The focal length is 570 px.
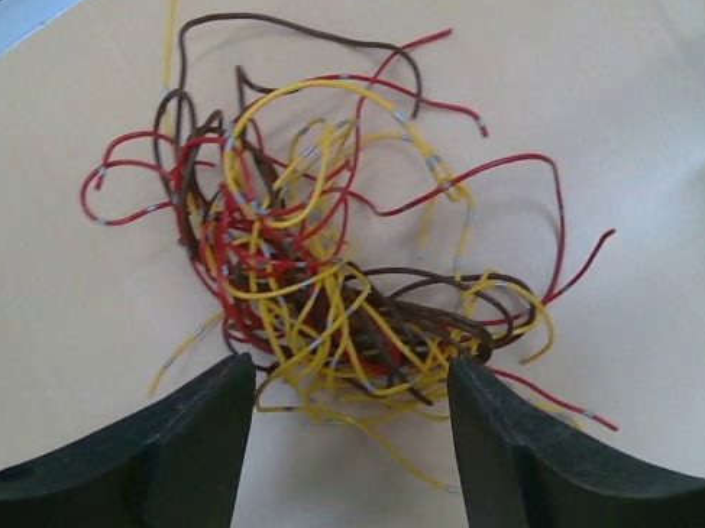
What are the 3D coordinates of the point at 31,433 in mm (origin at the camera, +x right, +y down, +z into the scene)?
(-112, 59, 195)

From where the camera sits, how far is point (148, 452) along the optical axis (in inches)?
3.43

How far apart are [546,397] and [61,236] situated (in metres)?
0.173

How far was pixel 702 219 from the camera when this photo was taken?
0.575ft

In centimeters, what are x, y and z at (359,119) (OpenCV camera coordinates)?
(0.3, -4.8, 19.2)

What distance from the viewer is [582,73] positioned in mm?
185

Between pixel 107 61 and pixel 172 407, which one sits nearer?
pixel 172 407

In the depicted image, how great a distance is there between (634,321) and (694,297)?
0.020 meters

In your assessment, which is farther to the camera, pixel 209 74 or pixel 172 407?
pixel 209 74

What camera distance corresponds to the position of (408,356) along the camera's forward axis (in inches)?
6.25

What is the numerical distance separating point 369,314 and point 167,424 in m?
0.074

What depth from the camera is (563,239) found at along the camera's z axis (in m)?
0.180

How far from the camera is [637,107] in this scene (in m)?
0.181

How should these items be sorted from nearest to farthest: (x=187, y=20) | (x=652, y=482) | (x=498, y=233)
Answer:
(x=652, y=482)
(x=498, y=233)
(x=187, y=20)

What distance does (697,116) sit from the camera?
0.587 feet

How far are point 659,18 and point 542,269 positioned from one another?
0.090 m

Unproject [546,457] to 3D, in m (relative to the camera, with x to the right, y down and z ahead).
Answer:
(0.028, 0.028, 0.078)

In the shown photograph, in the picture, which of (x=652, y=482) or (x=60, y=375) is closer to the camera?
(x=652, y=482)

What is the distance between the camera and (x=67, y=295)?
198mm

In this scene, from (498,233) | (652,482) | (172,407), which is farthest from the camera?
(498,233)

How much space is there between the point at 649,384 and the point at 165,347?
6.22 inches

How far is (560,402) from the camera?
0.175m

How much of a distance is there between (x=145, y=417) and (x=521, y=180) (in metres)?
0.135
